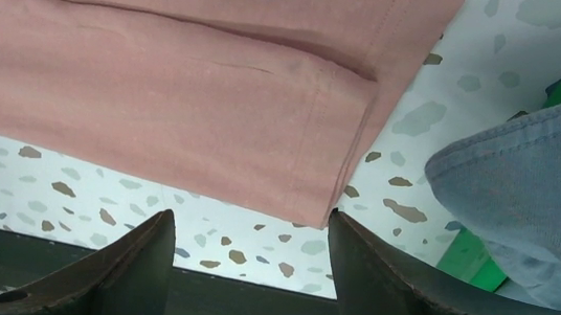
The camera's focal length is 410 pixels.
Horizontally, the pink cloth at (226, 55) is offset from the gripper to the left.
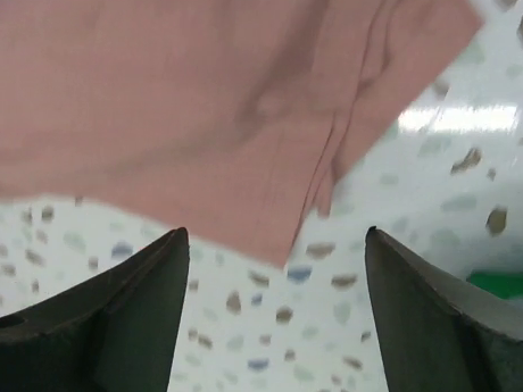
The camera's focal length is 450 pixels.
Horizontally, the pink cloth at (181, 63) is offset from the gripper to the left.
